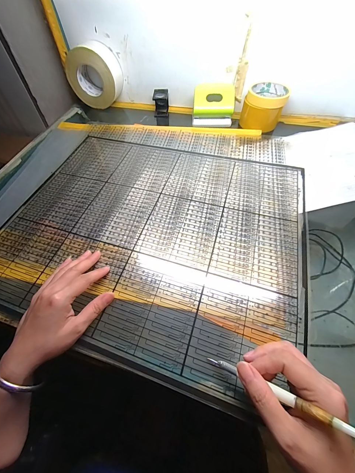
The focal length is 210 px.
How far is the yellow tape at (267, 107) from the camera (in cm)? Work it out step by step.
Endpoints: (275, 82), (263, 133)
Real size ≈ 12.8 cm
Size in the image = √((275 − 263)² + (133 − 82)²) = 52 px
Distance = focal length × real size ÷ size in the image = 210 × 12.8 ÷ 52 = 51.7 cm
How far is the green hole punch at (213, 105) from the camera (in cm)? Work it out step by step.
Endpoints: (213, 83), (213, 127)
Real size ≈ 11.2 cm
Size in the image = 127 − 83 = 44 px
Distance = focal length × real size ÷ size in the image = 210 × 11.2 ÷ 44 = 53.5 cm
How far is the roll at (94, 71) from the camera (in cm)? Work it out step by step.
Endpoints: (94, 40), (94, 108)
Real size ≈ 19.3 cm
Size in the image = 108 − 40 = 68 px
Distance = focal length × real size ÷ size in the image = 210 × 19.3 ÷ 68 = 59.6 cm
